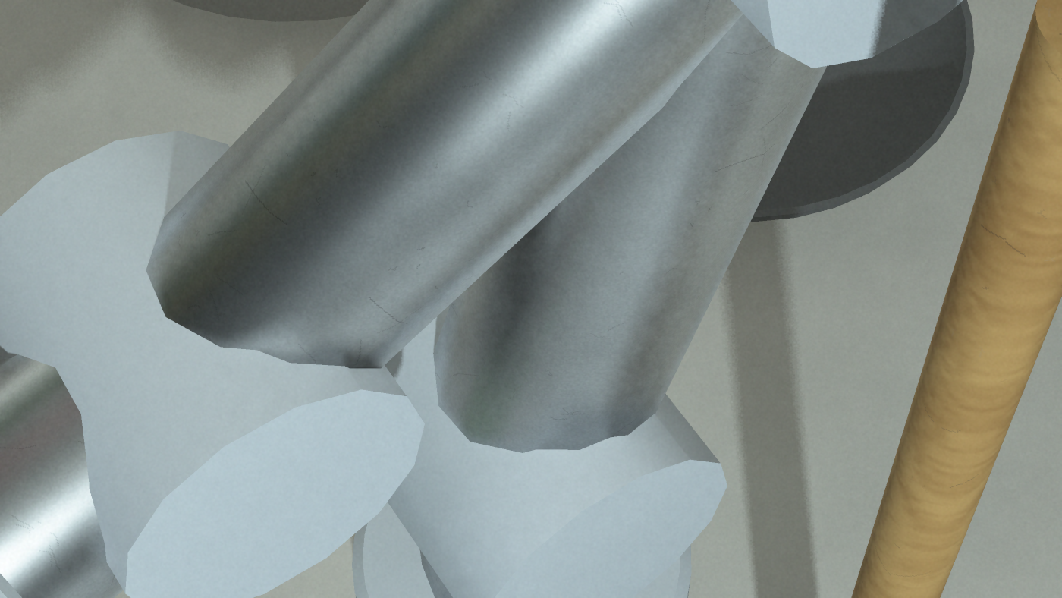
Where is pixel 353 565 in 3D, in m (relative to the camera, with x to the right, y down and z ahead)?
(-0.062, 0.093, 0.708)

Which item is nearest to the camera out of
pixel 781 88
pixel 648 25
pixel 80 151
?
pixel 648 25

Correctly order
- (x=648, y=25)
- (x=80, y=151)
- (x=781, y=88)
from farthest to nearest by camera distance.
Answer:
(x=80, y=151)
(x=781, y=88)
(x=648, y=25)

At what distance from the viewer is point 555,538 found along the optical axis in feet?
1.90

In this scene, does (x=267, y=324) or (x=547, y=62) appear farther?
(x=267, y=324)

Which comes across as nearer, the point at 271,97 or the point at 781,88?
the point at 781,88

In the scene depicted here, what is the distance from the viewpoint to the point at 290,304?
504 millimetres

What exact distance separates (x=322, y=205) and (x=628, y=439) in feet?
0.46

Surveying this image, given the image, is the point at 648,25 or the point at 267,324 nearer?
the point at 648,25

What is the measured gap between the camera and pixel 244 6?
2.816 feet

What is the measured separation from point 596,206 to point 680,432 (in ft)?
0.37

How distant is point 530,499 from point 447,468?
0.097 ft

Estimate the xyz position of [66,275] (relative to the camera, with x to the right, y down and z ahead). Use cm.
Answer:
(-12.1, -0.6, 52.9)

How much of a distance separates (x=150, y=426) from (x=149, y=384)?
1.1 centimetres

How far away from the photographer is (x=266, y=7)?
85.8 cm

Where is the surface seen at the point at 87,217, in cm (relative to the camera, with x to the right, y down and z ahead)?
(-11.6, -2.1, 53.3)

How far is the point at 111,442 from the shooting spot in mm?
512

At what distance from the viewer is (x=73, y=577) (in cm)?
52.5

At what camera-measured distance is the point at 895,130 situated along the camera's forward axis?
0.82 m

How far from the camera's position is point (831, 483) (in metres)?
0.76

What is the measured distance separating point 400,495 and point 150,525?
0.12m

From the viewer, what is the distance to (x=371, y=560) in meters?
0.70

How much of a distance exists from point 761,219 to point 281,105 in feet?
0.99
